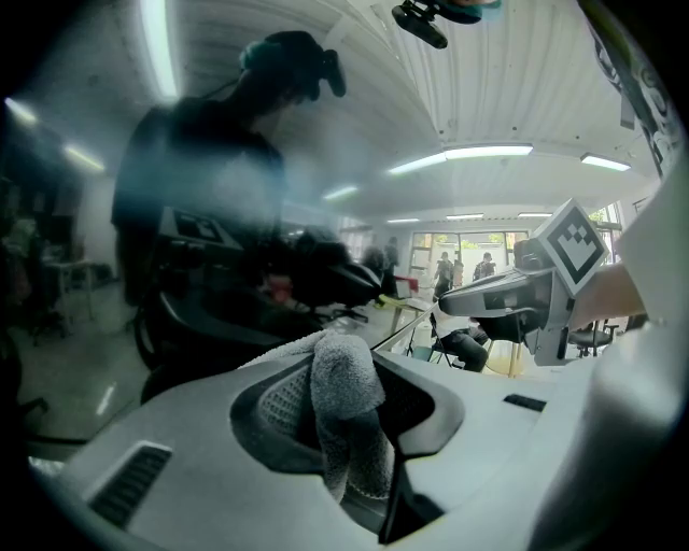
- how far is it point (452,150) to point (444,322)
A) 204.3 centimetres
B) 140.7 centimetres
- A
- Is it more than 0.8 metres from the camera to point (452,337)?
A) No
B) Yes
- B
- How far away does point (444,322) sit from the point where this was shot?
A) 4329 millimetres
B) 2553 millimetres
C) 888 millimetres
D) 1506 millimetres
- D
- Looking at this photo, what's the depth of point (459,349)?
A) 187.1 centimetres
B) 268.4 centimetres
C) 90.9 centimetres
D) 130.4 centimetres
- D
